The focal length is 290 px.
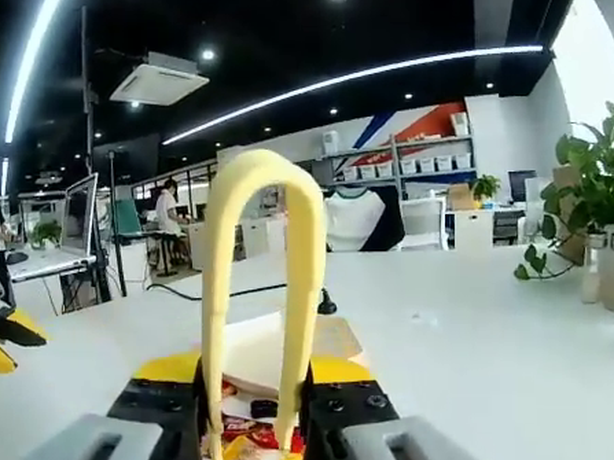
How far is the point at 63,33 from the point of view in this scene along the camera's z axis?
1.49 m

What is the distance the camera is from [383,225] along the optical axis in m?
1.15

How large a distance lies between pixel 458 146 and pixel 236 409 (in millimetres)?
5061

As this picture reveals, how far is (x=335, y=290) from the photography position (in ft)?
2.20

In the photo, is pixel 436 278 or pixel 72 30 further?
pixel 72 30

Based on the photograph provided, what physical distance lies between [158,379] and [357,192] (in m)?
1.22

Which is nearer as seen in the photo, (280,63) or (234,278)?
(234,278)

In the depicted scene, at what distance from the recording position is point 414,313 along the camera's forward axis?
481 mm

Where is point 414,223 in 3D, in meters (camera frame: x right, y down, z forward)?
(0.900, -0.053, 2.301)

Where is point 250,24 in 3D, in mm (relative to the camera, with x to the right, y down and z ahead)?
(-493, -2185, 2456)

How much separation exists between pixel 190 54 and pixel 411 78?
3.42 m

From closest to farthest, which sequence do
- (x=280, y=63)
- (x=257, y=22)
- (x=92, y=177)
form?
(x=92, y=177) → (x=257, y=22) → (x=280, y=63)

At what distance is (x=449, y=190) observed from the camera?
8.640ft

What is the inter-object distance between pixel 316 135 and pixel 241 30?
3.11m

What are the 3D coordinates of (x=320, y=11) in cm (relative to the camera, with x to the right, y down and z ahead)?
(26.1, -226.5, 240.2)

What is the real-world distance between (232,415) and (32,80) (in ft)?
12.80

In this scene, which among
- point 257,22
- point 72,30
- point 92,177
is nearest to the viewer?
point 92,177

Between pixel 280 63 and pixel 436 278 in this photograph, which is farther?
pixel 280 63

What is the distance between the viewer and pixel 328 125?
574.9 cm

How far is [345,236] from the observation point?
121.5cm

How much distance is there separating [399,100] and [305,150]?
6.984 feet

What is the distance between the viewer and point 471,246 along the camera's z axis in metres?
2.40

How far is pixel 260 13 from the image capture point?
230.0 centimetres
